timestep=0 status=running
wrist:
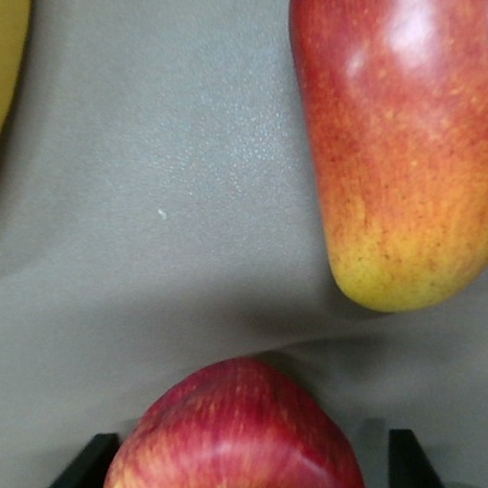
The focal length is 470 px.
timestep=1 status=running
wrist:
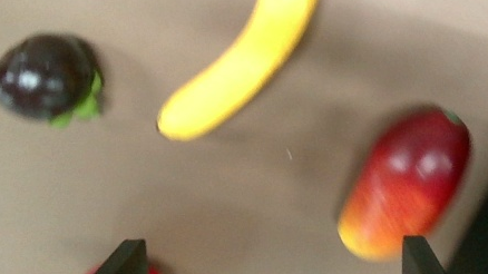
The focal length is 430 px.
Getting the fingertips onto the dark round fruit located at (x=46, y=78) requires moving 160 mm left, 55 mm up and 123 mm forward.
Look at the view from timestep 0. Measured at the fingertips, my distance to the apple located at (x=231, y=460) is 62 mm.
